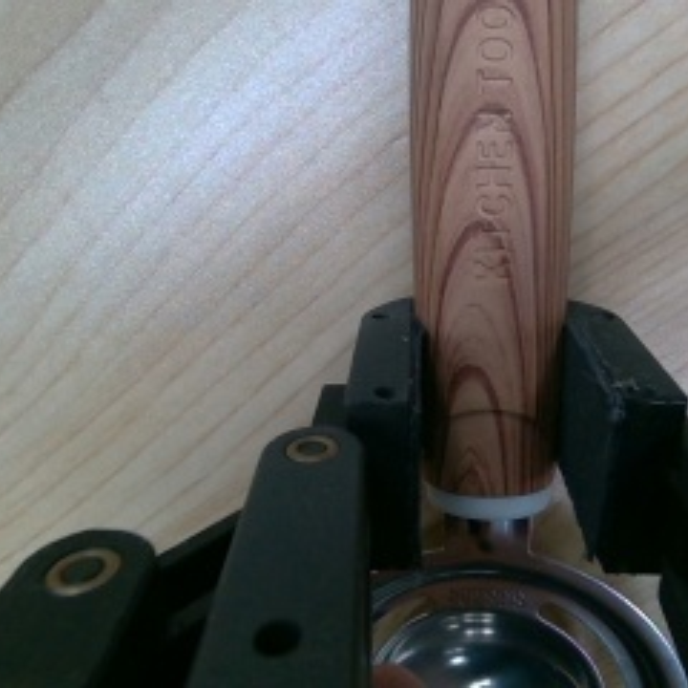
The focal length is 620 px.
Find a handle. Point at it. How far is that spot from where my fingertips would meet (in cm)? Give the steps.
Where the fingertips would meet: pixel (477, 385), depth: about 11.4 cm
Handle: pixel (494, 50), depth: about 7.5 cm
Ahead = object depth - fingertip depth = 7.5 - 11.4 = -3.9 cm
Right of the fingertips: about -0.1 cm
Down from the fingertips: about -4.3 cm
Straight-line distance = sqrt(ahead^2 + right^2 + down^2) = sqrt((-3.9)^2 + (-0.1)^2 + (-4.3)^2) = 5.8 cm
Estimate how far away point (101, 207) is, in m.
0.105
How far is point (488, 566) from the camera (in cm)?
8.8
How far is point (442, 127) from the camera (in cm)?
7.8
